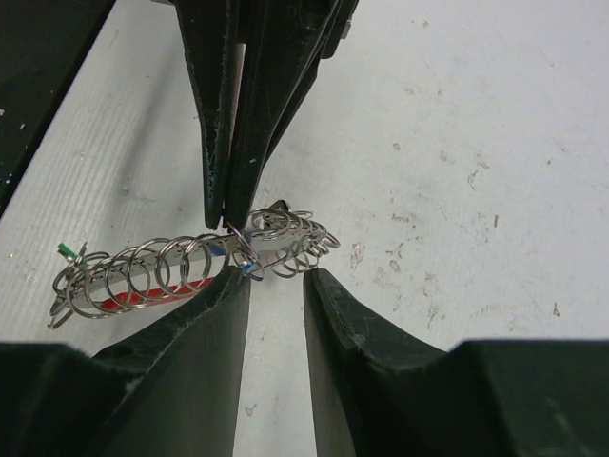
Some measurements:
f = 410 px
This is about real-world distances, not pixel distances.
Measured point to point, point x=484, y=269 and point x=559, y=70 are 25 cm apart.
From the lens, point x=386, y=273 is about 32 cm away.
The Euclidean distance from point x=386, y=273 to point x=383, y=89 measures 16 cm.
